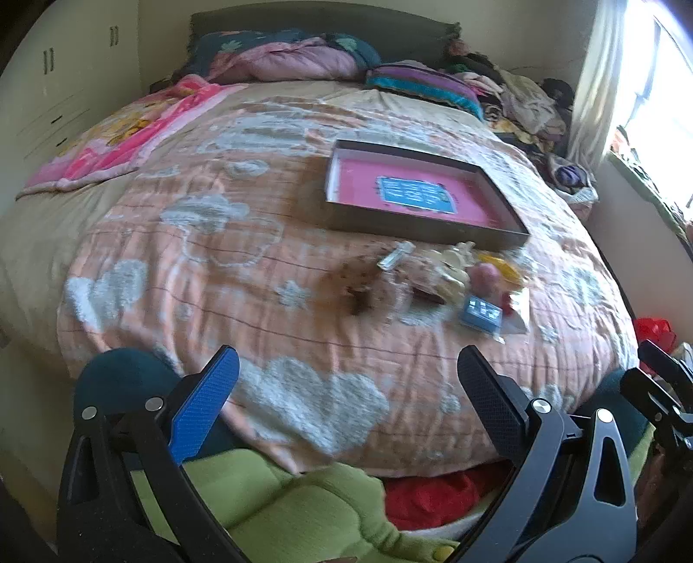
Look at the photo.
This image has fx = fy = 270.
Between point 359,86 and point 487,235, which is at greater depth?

Point 359,86, I'd say.

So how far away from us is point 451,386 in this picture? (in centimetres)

Approximately 23.1 centimeters.

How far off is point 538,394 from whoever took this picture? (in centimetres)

Estimated at 23.3 centimeters.

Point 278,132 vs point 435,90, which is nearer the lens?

Point 278,132, it seems.

